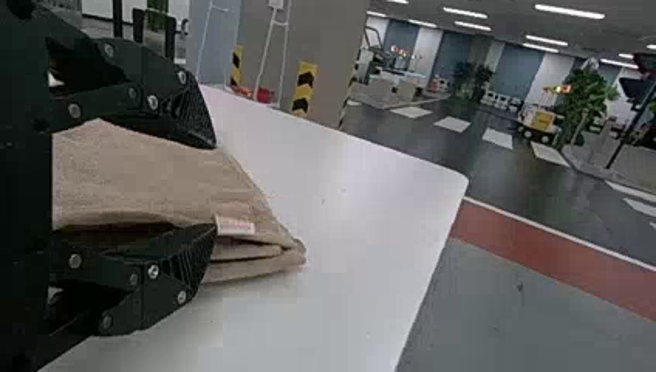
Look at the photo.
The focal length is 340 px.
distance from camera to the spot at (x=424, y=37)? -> About 9.01 metres
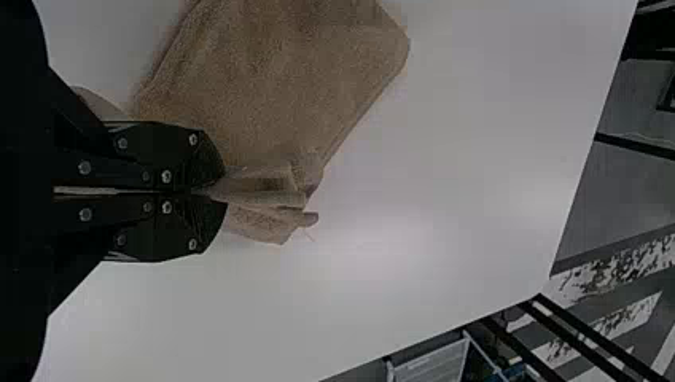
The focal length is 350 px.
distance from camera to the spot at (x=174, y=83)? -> About 0.27 metres
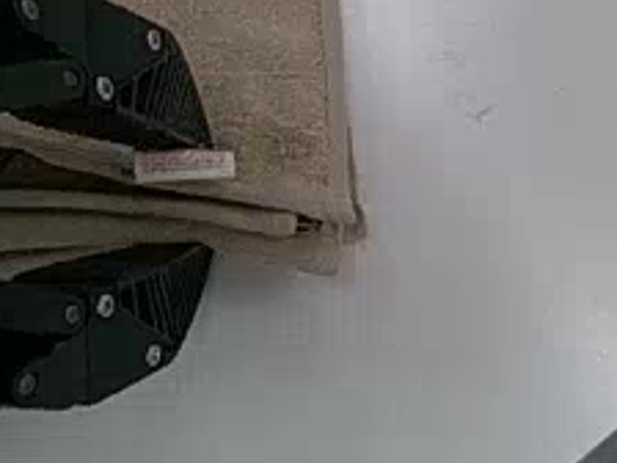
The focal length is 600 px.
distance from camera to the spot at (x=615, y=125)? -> About 0.27 metres
